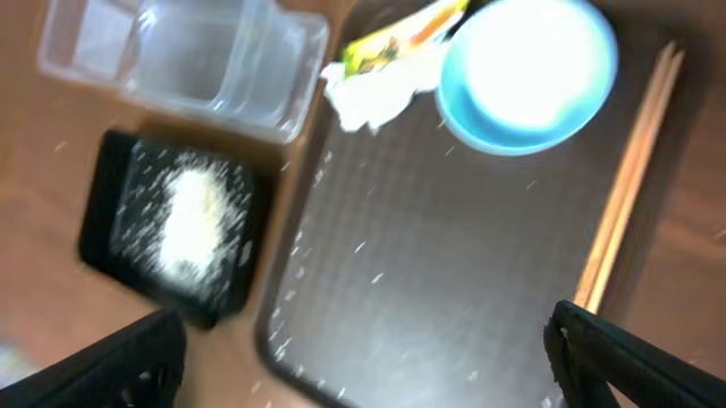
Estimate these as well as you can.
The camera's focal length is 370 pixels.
Relative to the jaws, the side-to-side position of the light blue bowl @ (492, 137) is 10.2 cm to the right.
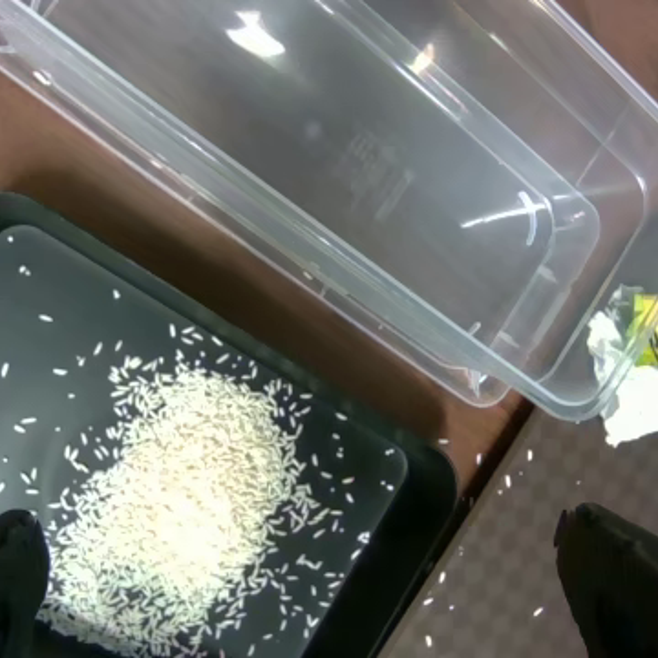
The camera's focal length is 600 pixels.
Relative to the jaws, the side-to-side position of the black tray @ (13, 265) is 13.3 cm to the left.
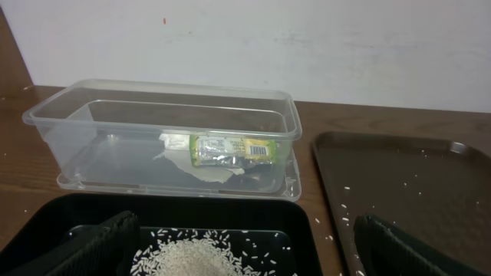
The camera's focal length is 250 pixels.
Relative to the jaws, the side-to-side position of the black tray @ (74, 211) is 18.5 cm to the left.
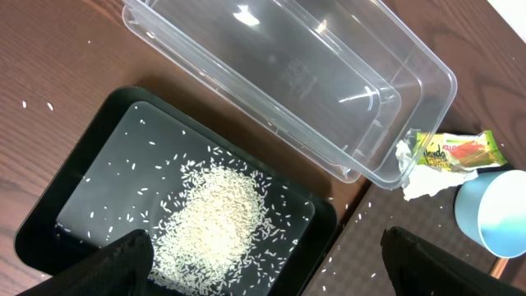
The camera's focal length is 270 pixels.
Relative to the jaws, the side-to-side position of the black tray @ (53, 243) is 21.1 cm to the left.
